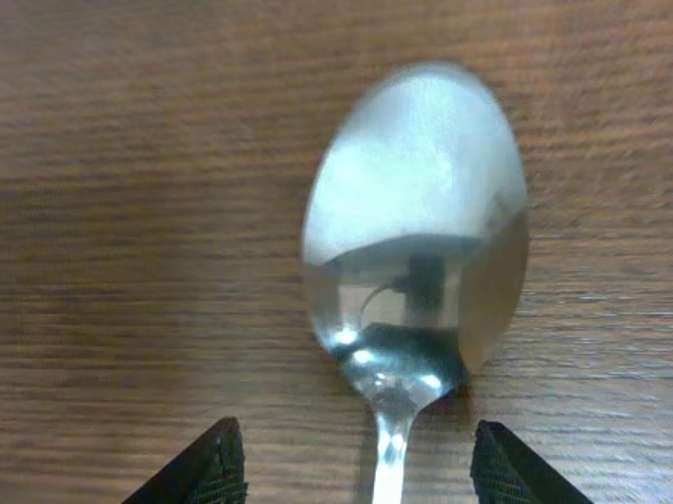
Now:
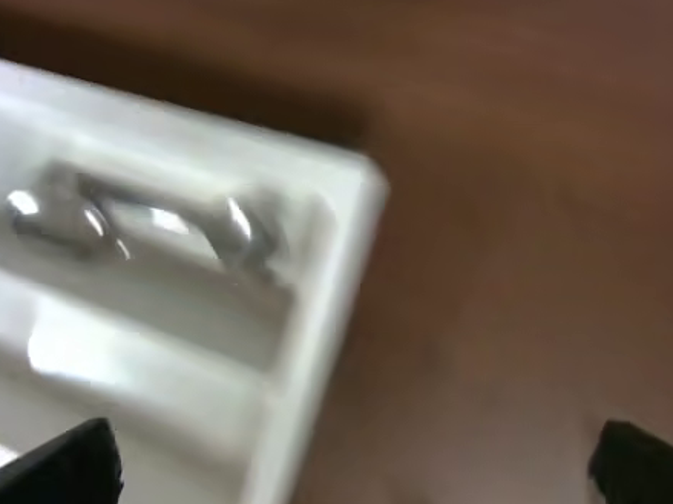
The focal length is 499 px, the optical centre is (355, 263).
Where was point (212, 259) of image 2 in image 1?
out of view
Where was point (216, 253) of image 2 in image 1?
out of view
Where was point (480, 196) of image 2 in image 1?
[144, 291]
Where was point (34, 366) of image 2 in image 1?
out of view
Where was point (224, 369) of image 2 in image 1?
out of view
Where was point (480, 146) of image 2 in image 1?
[98, 182]
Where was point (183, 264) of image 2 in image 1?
out of view
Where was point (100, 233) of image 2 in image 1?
out of view
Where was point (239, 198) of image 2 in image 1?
out of view
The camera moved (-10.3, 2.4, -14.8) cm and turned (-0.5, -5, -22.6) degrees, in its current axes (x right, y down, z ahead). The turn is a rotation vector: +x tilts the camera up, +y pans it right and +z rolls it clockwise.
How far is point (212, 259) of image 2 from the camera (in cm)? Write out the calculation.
Same point in image 1: out of view, so can't triangulate
Depth by eye ≈ 30.4 cm
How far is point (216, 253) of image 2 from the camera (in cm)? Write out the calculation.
Same point in image 1: out of view, so can't triangulate
Depth by eye ≈ 30.0 cm
